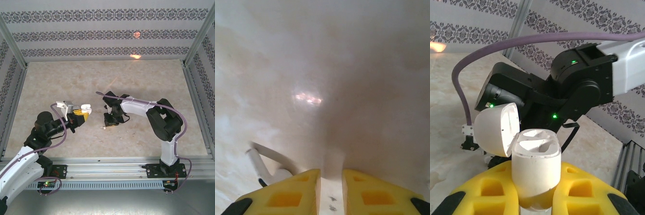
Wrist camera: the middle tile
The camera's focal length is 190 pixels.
Depth to the earbud seen at (253, 158), please.
A. 3.0 cm
B. 5.6 cm
C. 10.3 cm
C.

Point (372, 67) is how far from the camera?
A. 6.5 cm
B. 11.4 cm
A.

Roughly how far is the earbud seen at (253, 158) from point (355, 24) in the actual scene?
A. 4.0 cm
B. 1.9 cm
C. 8.3 cm
C.

